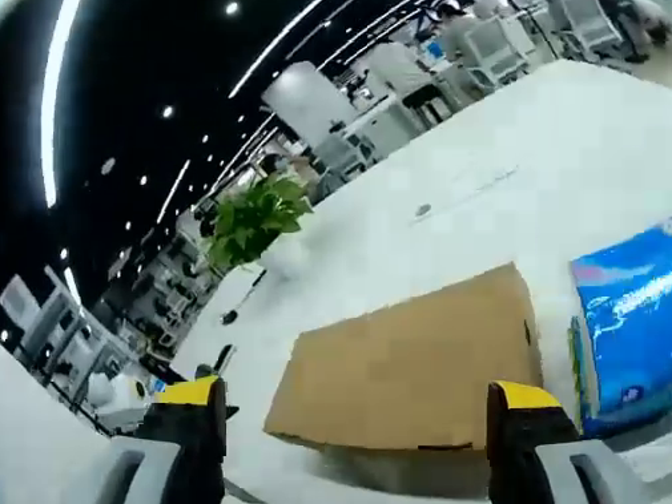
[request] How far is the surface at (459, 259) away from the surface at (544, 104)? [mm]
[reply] 544
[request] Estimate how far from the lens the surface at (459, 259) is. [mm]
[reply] 401
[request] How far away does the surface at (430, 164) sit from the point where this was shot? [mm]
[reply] 742
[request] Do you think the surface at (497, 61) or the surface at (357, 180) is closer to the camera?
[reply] surface at (357, 180)
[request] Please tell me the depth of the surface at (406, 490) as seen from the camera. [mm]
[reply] 200
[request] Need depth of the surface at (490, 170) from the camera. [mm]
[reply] 500
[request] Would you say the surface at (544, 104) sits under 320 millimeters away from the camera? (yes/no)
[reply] No.
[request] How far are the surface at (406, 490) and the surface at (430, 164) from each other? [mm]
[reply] 759
